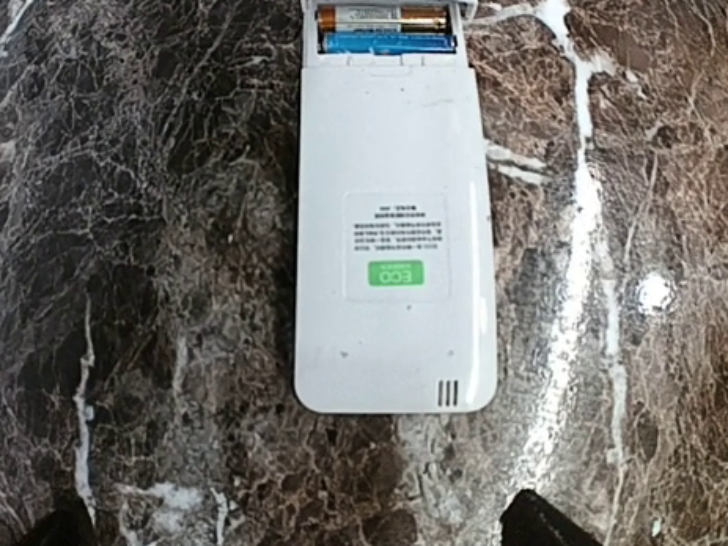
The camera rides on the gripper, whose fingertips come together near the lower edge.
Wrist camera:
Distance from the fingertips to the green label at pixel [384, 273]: 2.8 inches.
